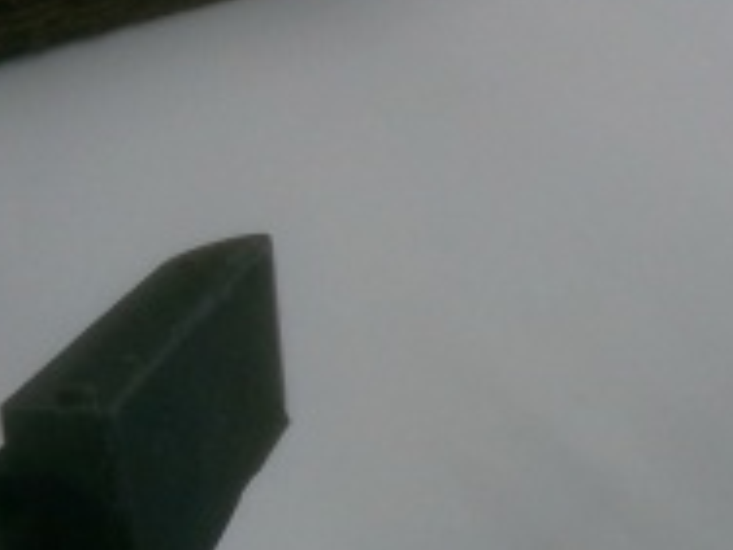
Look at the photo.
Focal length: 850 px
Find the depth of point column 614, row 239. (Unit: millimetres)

269

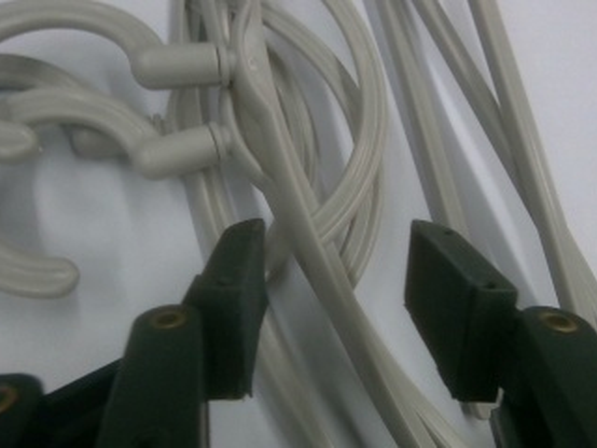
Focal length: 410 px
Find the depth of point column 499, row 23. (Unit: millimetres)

210

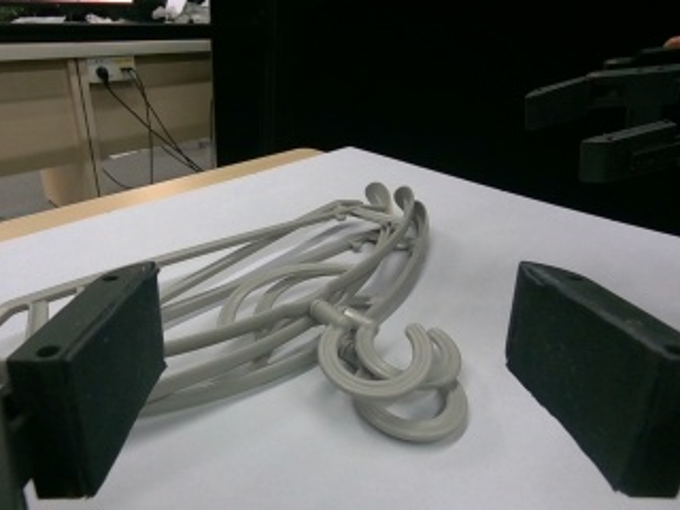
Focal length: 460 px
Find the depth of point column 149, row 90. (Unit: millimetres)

1629

